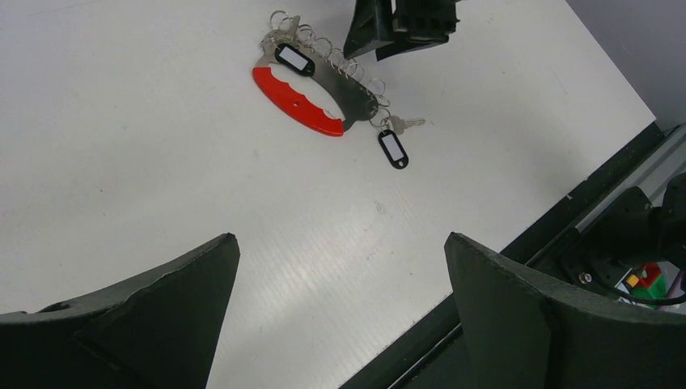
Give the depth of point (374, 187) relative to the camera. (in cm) 37.7 centimetres
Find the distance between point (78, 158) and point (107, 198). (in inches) 1.7 inches
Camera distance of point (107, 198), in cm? 30.2 centimetres
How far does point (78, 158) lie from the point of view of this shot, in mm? 305 millimetres
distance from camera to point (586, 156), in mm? 482 millimetres
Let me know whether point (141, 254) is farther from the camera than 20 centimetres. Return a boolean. True
